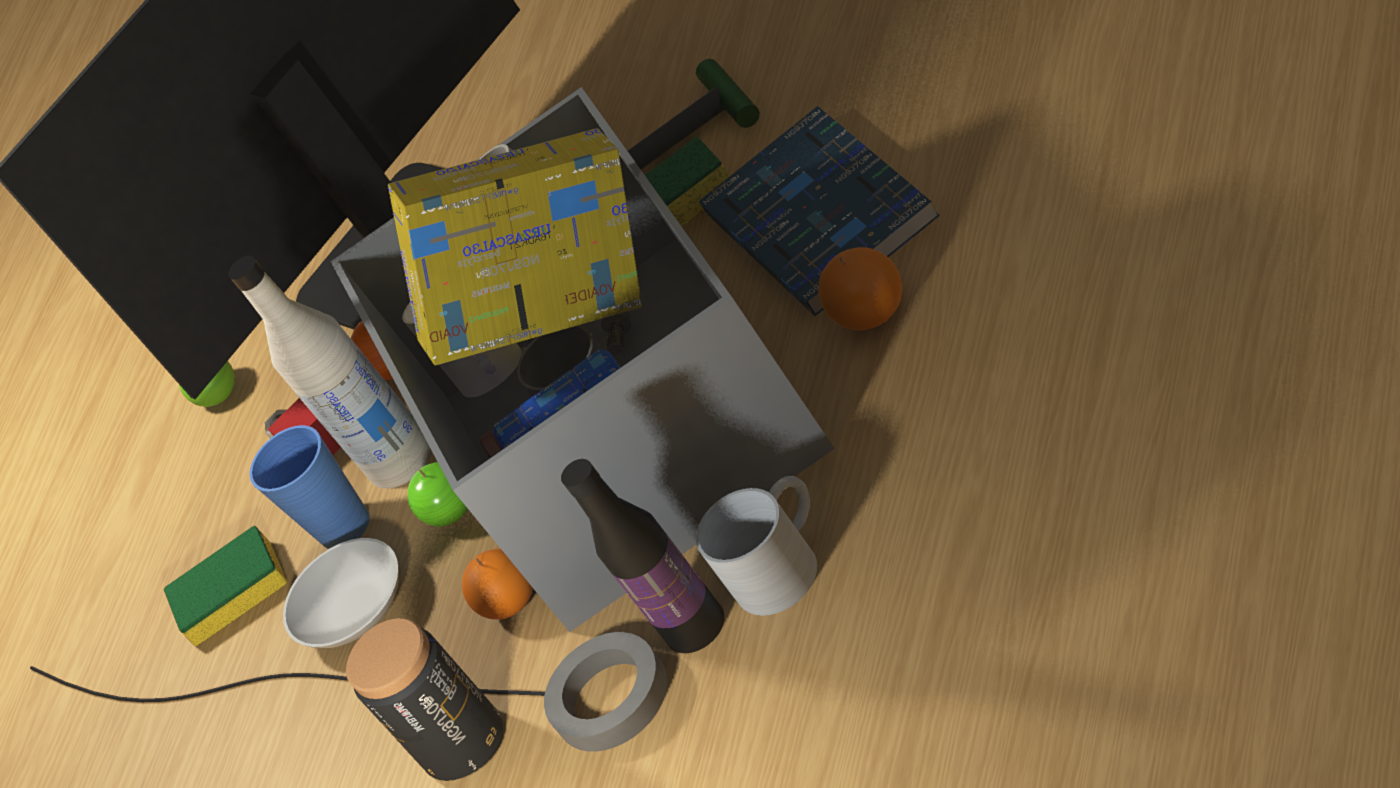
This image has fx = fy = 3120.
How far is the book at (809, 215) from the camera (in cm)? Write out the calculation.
True size ~ 16.0 cm
Edge pixels: (755, 259), (880, 159)
Size in pixels = sqrt((880 - 755)**2 + (259 - 159)**2) = 160 px
Depth = focal length * true size / size in pixels = 3120 * 16.0 / 160 = 312.0 cm
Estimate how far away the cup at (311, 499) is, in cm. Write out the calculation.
True size ~ 12.4 cm
Edge pixels: (272, 438), (339, 543)
Size in pixels = sqrt((339 - 272)**2 + (543 - 438)**2) = 125 px
Depth = focal length * true size / size in pixels = 3120 * 12.4 / 125 = 309.5 cm
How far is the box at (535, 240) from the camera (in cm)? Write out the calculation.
True size ~ 21.5 cm
Edge pixels: (406, 275), (628, 216)
Size in pixels = sqrt((628 - 406)**2 + (275 - 216)**2) = 230 px
Depth = focal length * true size / size in pixels = 3120 * 21.5 / 230 = 291.7 cm
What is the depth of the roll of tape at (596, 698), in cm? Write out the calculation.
True size ~ 11.1 cm
Edge pixels: (558, 731), (653, 652)
Size in pixels = sqrt((653 - 558)**2 + (731 - 652)**2) = 124 px
Depth = focal length * true size / size in pixels = 3120 * 11.1 / 124 = 279.3 cm
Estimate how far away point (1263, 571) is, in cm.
257.3
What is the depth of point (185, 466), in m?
3.331
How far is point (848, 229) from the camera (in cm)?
305.2
